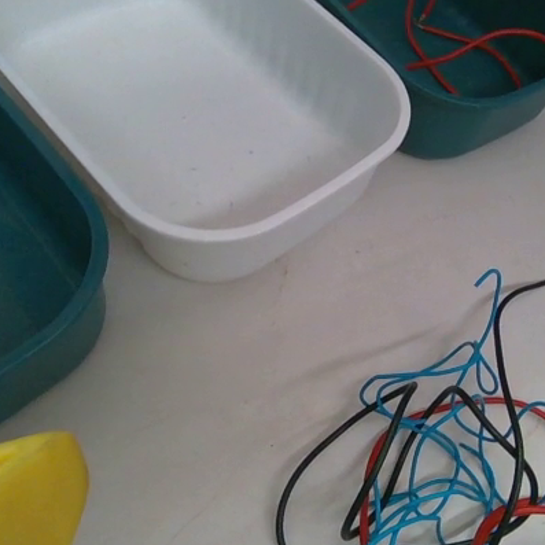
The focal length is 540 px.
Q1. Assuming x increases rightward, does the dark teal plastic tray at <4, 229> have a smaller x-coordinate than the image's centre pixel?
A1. yes

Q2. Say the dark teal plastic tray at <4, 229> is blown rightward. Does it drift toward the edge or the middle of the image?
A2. the middle

